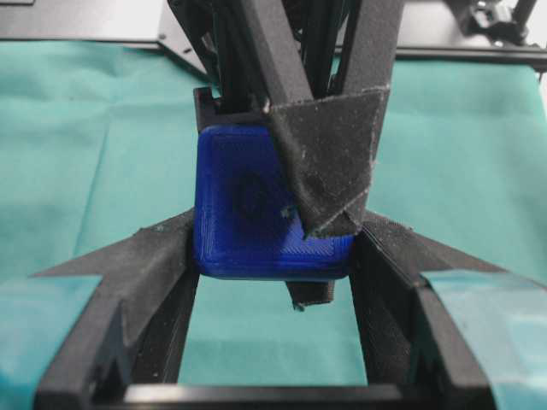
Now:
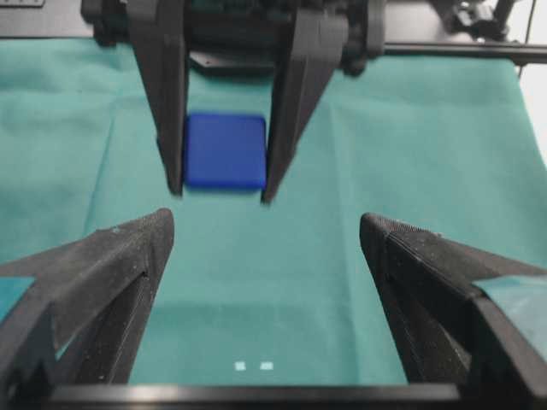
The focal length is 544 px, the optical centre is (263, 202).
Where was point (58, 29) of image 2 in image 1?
[50, 30]
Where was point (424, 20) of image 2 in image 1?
[438, 21]
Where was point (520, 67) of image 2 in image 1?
[540, 74]
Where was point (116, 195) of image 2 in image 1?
[109, 215]
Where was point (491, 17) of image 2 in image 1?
[509, 18]
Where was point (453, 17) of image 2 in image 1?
[469, 18]
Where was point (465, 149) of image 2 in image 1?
[482, 165]
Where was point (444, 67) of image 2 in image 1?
[460, 73]
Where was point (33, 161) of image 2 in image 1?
[21, 176]
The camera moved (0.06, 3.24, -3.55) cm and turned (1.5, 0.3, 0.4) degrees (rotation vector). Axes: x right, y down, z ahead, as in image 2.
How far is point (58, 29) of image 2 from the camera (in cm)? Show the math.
In image 1: (50, 30)
Lens distortion: small
Without the rotation = (50, 30) rotated by (-1.5, -0.3, -0.4) degrees = (47, 47)
Parallax in y = 47 − 29 = 18 px
Pixels from centre = 47 − 202 = -155 px
Depth = (focal length × move down − pixels from centre × move ahead) ÷ parallax = (544 × 3.24 − (-155) × (-3.55)) ÷ 18 = (1762.56 − 550.25) ÷ 18 = 1212.31 ÷ 18 = 67.4 cm
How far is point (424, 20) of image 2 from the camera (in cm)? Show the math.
In image 1: (438, 21)
Lens distortion: small
Without the rotation = (438, 21) rotated by (-1.5, -0.3, -0.4) degrees = (432, 36)
Parallax in y = 36 − 20 = 16 px
Pixels from centre = 36 − 202 = -166 px
Depth = (focal length × move down − pixels from centre × move ahead) ÷ parallax = (544 × 3.24 − (-166) × (-3.55)) ÷ 16 = (1762.56 − 589.3) ÷ 16 = 1173.26 ÷ 16 = 73.3 cm
